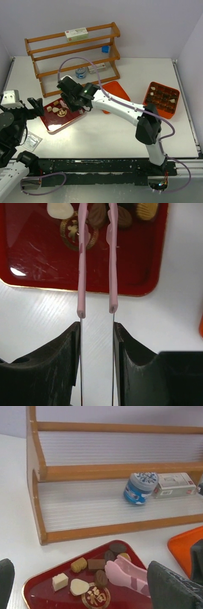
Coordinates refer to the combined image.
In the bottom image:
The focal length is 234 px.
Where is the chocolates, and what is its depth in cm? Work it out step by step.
Location: (79, 586)
Edges: (69, 587), (89, 587)
Span in pixels = 89 − 69 = 20 px
Real span ≈ 3.6 cm
Distance = focal length × real span ÷ span in pixels = 234 × 3.6 ÷ 20 = 42.1 cm
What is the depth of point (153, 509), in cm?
59.8
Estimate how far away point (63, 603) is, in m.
0.420
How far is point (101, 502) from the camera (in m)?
0.577
